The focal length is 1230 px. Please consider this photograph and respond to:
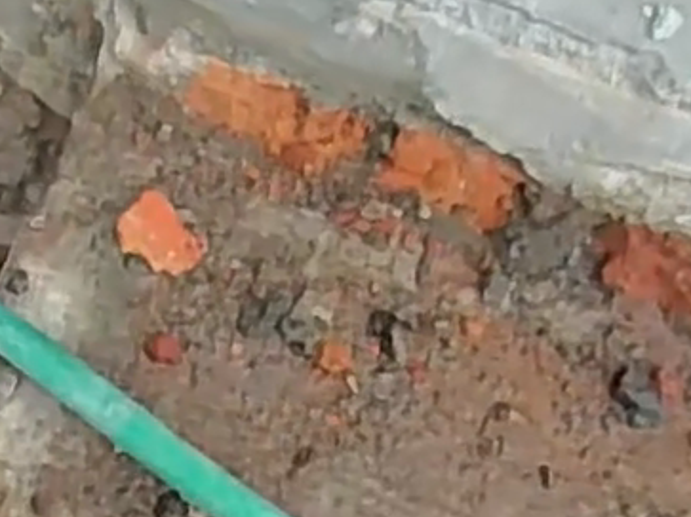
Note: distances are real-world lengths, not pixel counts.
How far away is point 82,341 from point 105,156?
0.313 feet

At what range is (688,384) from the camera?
617 millimetres

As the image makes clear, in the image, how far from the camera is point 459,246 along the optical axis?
24.54 inches

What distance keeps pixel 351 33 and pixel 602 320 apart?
0.193m

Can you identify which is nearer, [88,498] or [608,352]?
[88,498]

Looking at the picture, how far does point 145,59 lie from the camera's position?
1.941ft

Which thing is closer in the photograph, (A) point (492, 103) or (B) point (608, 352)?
(A) point (492, 103)

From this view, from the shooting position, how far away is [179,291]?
1.945ft

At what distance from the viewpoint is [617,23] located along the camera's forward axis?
504mm

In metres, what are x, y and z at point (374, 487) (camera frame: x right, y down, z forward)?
(0.012, 0.106, 0.579)

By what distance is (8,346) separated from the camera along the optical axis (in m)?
0.539

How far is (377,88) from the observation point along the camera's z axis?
56.8 centimetres

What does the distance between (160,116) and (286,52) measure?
0.251 ft

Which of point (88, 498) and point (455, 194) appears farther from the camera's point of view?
point (455, 194)

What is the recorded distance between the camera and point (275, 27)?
556mm

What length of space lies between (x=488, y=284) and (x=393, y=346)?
58mm

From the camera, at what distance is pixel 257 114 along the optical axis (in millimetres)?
604

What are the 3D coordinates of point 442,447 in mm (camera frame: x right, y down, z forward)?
(44, 89, 595)

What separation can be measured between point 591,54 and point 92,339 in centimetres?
25.5

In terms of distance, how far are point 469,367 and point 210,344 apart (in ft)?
0.411

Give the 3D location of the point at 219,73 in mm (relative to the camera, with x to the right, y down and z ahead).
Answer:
(-61, -89, 590)
